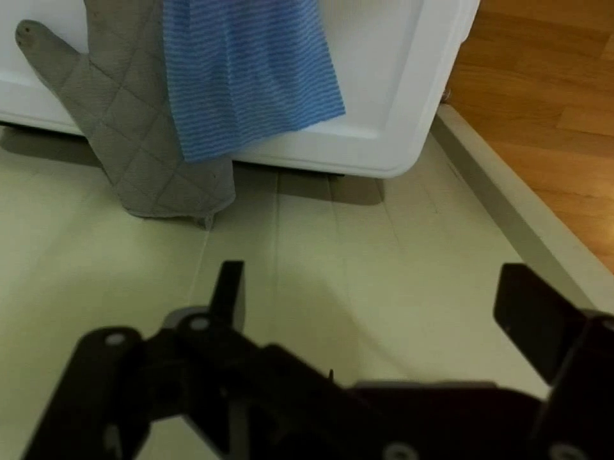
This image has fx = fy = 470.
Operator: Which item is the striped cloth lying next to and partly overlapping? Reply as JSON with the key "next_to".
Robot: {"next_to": "oven mitt"}
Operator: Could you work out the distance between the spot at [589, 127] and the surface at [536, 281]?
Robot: 139.9 cm.
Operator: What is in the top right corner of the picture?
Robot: It is a brown wooden surface.
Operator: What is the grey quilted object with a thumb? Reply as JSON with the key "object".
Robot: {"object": "oven mitt"}
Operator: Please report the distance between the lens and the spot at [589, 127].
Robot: 132.5 cm.
